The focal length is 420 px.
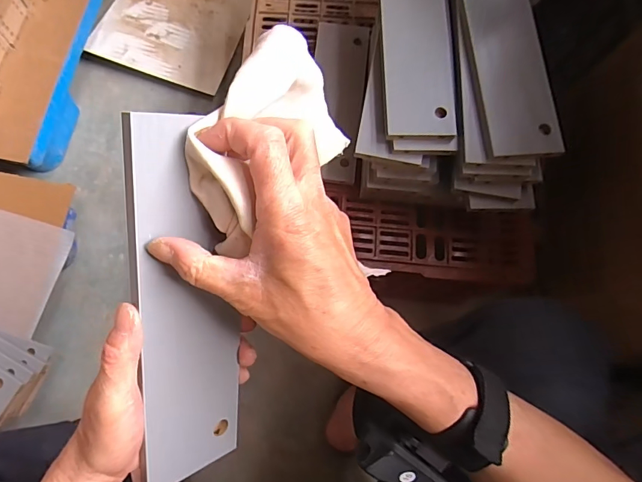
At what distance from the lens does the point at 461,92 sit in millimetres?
540

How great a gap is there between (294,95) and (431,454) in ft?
0.84

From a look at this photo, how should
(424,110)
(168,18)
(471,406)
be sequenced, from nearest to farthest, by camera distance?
(471,406)
(424,110)
(168,18)

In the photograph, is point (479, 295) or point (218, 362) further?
point (479, 295)

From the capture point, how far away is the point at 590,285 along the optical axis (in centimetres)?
63.5

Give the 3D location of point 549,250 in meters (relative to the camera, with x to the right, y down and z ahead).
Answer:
(0.341, 0.017, 0.696)

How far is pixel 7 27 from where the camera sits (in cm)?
69.7

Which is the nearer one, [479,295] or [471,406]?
[471,406]

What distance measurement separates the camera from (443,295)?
82.1 centimetres

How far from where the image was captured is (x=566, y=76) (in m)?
0.87

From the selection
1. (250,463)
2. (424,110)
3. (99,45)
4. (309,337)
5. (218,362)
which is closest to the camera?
(309,337)

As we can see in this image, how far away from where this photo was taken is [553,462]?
264 mm

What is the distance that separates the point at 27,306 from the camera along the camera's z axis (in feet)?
2.06

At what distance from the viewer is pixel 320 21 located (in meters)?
0.69

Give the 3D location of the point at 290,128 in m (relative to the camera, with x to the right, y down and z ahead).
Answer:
(-0.019, -0.065, 0.247)

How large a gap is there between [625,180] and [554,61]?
1.505ft

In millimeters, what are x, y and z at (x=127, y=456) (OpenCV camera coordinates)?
(-128, 142, 257)

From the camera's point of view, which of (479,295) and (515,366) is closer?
(515,366)

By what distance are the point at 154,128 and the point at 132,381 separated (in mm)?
154

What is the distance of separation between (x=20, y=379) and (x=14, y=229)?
254 millimetres

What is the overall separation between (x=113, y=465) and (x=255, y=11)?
2.225 ft

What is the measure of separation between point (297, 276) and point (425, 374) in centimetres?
9.5

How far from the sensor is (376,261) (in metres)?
0.62
